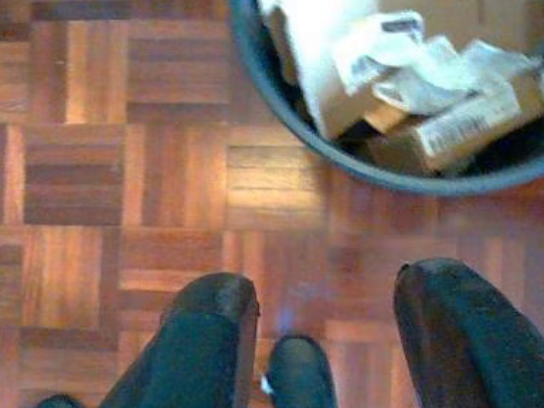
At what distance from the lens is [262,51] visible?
434 mm

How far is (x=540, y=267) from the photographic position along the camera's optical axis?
1.977ft

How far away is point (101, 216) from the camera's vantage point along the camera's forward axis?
686 mm

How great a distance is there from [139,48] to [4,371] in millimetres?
404

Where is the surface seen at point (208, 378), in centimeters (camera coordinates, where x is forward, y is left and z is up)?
(6.4, 0.7, -2.0)

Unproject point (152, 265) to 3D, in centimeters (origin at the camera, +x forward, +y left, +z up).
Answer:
(66.3, 13.6, -7.2)

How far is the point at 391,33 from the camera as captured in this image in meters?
0.462

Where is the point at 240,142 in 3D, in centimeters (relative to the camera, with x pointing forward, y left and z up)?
(66.3, 3.6, 6.9)

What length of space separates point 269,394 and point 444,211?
0.906ft

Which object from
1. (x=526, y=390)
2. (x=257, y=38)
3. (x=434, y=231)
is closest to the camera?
(x=526, y=390)

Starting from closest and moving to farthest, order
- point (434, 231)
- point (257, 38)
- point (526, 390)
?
point (526, 390) < point (257, 38) < point (434, 231)

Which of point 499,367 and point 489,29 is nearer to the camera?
point 499,367

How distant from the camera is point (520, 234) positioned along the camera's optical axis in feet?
1.982

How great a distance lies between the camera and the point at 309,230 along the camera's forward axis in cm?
63.4

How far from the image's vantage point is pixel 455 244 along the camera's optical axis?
24.09 inches

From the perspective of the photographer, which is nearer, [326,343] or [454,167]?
[454,167]

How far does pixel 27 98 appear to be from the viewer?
0.706m

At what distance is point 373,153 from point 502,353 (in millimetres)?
427

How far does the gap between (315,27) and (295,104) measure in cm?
6.1

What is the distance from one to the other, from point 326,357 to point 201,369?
0.585m

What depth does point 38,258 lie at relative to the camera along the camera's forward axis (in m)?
0.689

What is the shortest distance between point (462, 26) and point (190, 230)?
36.2 cm

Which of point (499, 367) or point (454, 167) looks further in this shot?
point (454, 167)
